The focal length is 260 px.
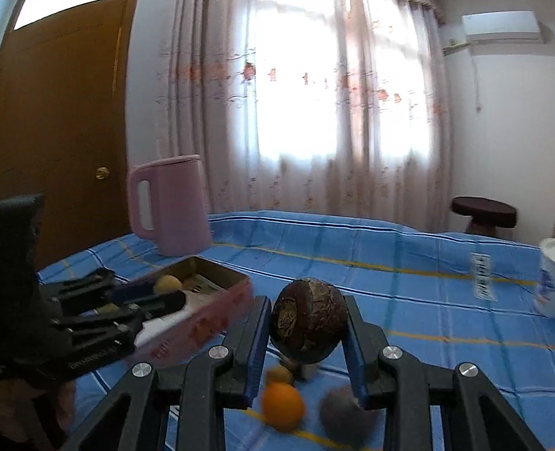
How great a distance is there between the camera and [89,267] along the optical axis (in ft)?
1.509

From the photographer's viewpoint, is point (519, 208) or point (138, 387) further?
point (519, 208)

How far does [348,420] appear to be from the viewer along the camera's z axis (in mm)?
136

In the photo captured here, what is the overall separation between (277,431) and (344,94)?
5.066ft

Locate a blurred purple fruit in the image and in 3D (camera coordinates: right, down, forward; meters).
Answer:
(344, 416), at (0.043, 0.131, 0.138)

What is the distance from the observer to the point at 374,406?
5.8 centimetres

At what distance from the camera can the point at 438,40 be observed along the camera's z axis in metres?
1.625

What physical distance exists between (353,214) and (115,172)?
133.7 centimetres

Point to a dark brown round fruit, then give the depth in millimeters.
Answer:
(308,319), 90 millimeters

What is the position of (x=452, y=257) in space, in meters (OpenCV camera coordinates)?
(0.291, 0.052, 0.358)

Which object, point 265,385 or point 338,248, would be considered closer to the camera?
point 265,385

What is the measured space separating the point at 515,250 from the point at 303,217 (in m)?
0.438

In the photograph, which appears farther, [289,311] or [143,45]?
[143,45]

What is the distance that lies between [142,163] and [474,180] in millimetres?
2602

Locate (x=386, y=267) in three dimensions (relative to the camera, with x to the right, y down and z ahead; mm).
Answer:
(184, 70, 410)

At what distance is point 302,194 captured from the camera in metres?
1.413

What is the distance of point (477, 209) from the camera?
150.4 centimetres

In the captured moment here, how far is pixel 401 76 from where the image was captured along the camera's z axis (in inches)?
62.08

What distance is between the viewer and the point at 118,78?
911mm

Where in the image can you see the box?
(198, 304)
